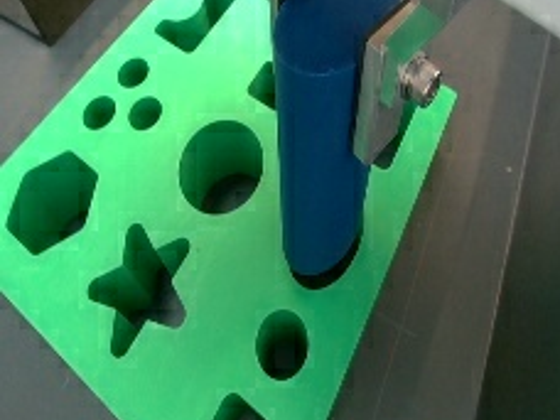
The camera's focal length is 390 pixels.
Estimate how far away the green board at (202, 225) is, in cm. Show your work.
Physical size ~ 23.0 cm
Opposite edges: (35, 132), (368, 317)
Apparent size = sqrt((368 - 35)**2 + (317 - 132)**2) = 381 px
Depth = focal length * physical size / apparent size = 390 * 23.0 / 381 = 23.5 cm
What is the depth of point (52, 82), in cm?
33.6
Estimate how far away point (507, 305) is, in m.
0.24
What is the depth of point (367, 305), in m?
0.20
